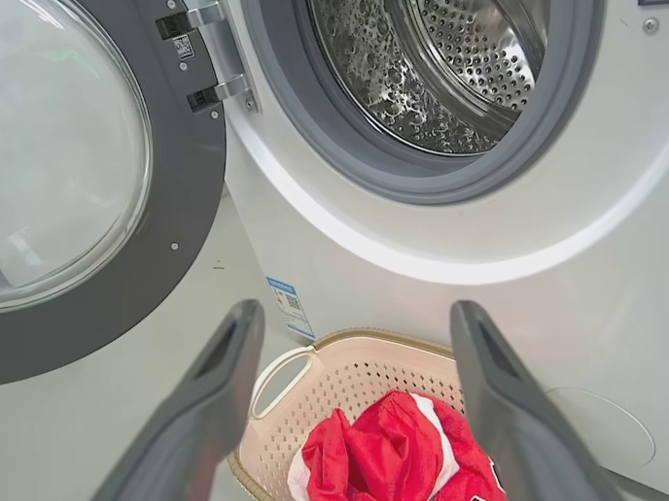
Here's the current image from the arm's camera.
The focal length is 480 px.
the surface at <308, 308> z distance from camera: 0.72 metres
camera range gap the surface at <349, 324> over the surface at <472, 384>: 0.57 metres
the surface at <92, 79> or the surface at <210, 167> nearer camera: The surface at <92, 79>
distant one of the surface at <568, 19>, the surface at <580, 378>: The surface at <580, 378>
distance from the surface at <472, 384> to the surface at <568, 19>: 0.31 metres
